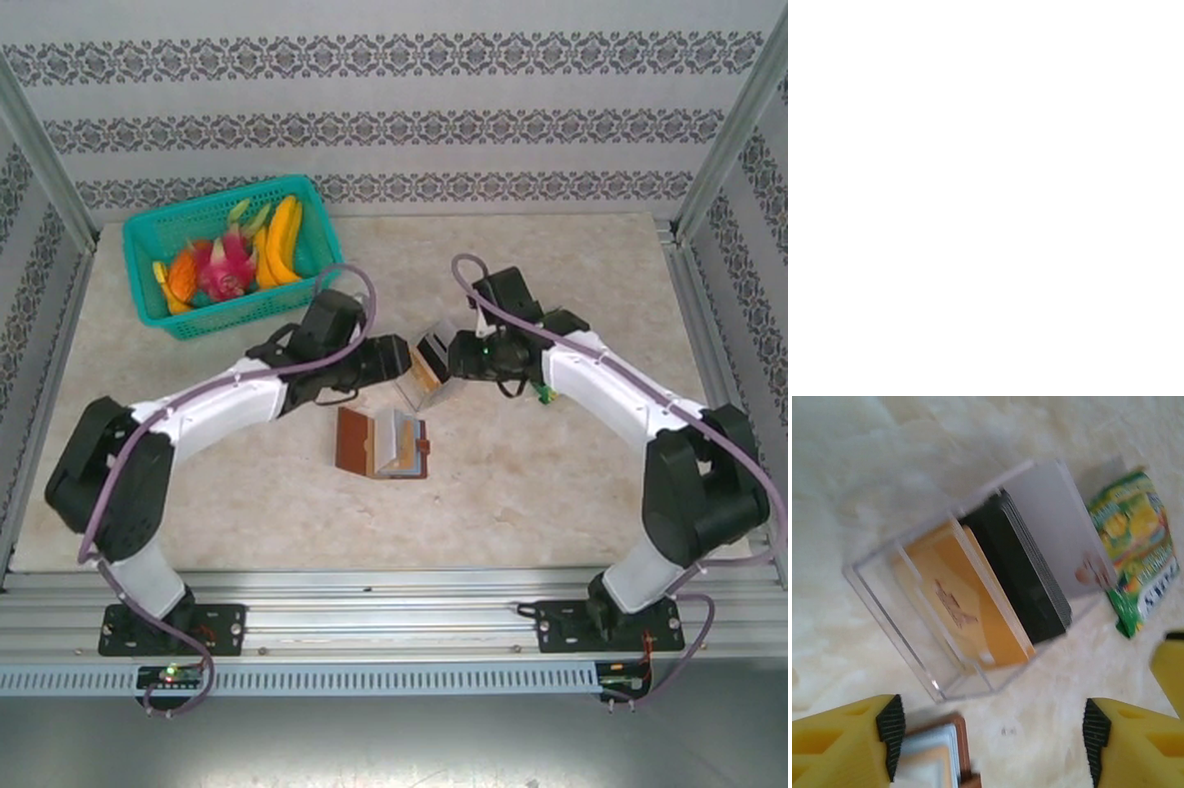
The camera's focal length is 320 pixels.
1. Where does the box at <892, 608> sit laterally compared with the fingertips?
left: 6.4 cm
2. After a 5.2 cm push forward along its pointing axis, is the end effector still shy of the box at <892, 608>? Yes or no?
yes
